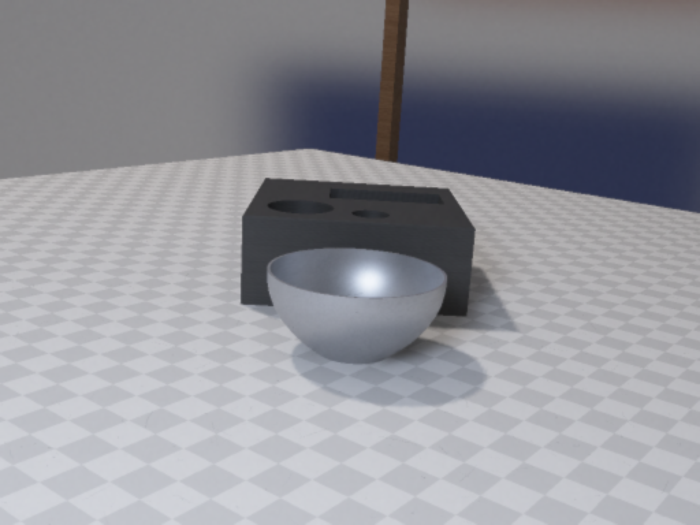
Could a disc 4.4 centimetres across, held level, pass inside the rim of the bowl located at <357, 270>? Yes
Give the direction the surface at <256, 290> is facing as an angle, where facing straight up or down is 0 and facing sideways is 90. 90°
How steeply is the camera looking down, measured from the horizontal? 15°
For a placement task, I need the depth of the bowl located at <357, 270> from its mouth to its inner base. 3.7 centimetres
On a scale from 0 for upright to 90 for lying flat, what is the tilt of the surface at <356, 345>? 37°
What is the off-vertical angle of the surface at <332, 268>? 13°
